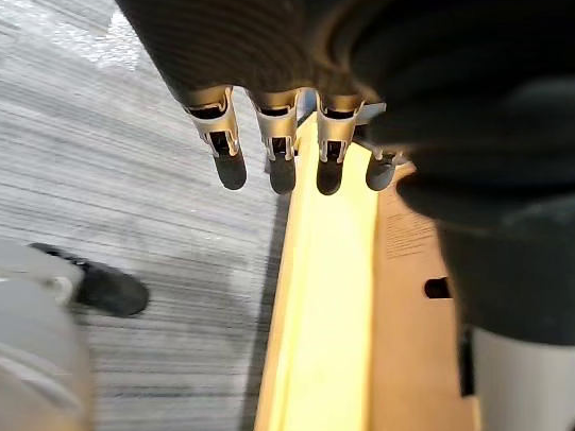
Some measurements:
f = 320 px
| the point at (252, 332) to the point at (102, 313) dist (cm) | 25.5 |
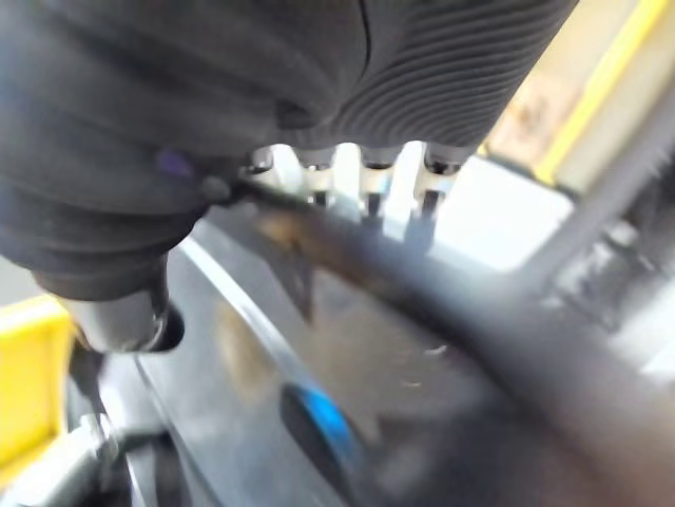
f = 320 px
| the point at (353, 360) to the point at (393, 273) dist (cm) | 2.1 |
